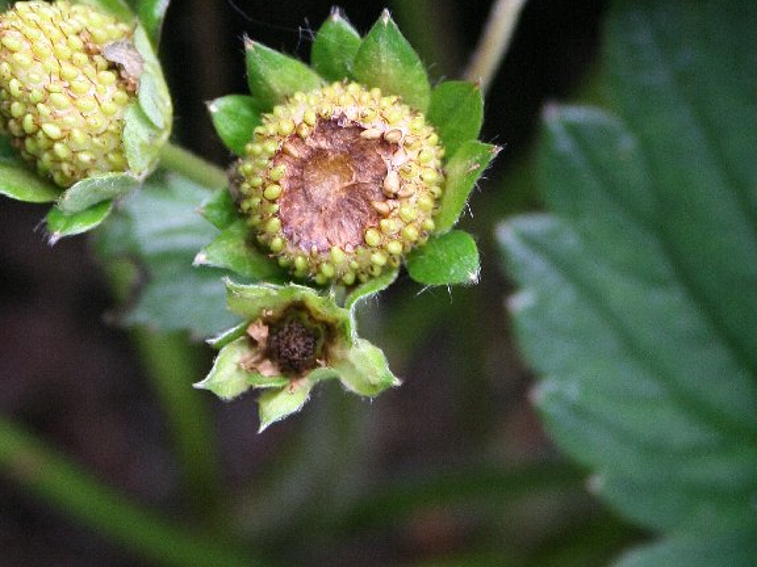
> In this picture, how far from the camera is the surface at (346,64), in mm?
About 119 mm.
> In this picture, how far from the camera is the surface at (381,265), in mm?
About 115 mm.
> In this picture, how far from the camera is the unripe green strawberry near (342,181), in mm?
About 115 mm.
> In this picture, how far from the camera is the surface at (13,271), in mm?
About 194 mm.
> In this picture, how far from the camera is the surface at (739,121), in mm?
About 140 mm.
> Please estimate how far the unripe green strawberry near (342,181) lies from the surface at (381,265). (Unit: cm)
About 0.6 cm.
